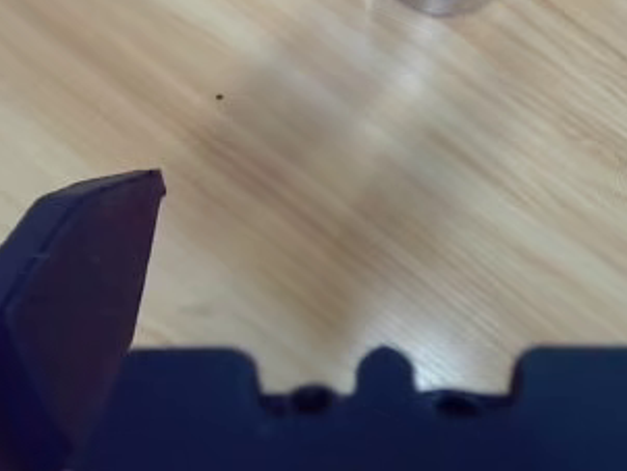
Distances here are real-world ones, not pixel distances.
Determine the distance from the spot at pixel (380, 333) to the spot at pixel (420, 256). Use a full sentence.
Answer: The spot at pixel (380, 333) and the spot at pixel (420, 256) sit about 3.7cm from each other.
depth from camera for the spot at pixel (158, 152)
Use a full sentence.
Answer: By my estimate, the spot at pixel (158, 152) is 27.2cm from the camera.
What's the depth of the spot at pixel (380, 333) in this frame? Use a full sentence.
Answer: The spot at pixel (380, 333) lies at roughly 26.4cm from the camera.
